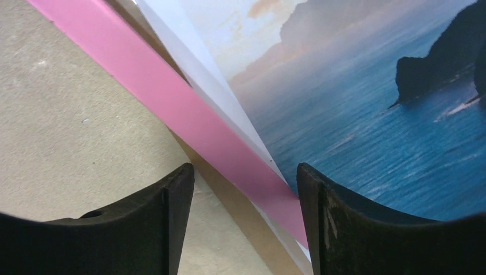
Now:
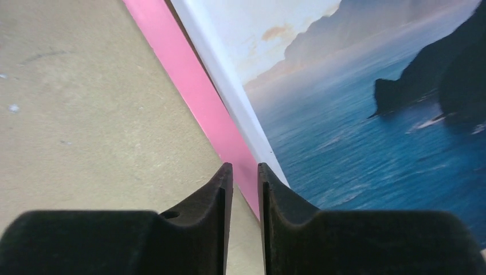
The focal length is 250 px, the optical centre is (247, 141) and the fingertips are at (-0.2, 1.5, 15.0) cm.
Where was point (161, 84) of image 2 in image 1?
[109, 87]
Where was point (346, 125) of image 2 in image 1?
[362, 120]
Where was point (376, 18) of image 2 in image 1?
out of view
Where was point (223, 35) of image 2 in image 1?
[193, 14]
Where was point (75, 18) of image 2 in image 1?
out of view
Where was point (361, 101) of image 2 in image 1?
[380, 87]
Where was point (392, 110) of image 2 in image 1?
[417, 95]
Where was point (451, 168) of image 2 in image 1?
[483, 157]
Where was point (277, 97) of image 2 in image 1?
[274, 92]
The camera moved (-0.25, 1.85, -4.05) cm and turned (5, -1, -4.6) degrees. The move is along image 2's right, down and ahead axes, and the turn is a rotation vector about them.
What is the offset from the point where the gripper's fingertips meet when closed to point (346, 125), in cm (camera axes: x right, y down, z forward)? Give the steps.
Same point in image 1: (362, 120)
Lens distortion: small
With the camera's turn undone = (362, 120) rotated by (-5, 1, 4.6) degrees = (368, 151)
Disparity in y = 151 - 125 = 26 px
Pixels from centre = 151 - 141 = 10 px
Depth = (focal length * move down - pixels from centre * move ahead) / disparity = (250 * 1.85 - 10 * (-4.05)) / 26 = (462.5 - (-40.5)) / 26 = 503 / 26 = 19.3 cm
Right of the camera = (x - centre x) * depth / focal length = (346 - 247) * 19.3 / 250 = 7.6 cm
Down from the camera = (y - centre y) * depth / focal length = (125 - 141) * 19.3 / 250 = -1.2 cm
From the fingertips = (right, down, depth) - fingertips = (7.6, -1.2, 19.3) - (-0.2, 1.5, 15.0) = (7.8, -2.7, 4.3) cm
Is that point where the fingertips would close? no
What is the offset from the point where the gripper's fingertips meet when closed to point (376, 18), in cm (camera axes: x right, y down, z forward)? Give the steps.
Same point in image 1: out of view, so can't triangulate
Depth: about 17.6 cm
Right of the camera: about 9.2 cm
Down from the camera: about -8.8 cm
From the fingertips = (right, down, depth) - fingertips = (9.2, -8.8, 17.6) - (-0.2, 1.5, 15.0) = (9.4, -10.3, 2.6) cm
Is that point where the fingertips would close? no
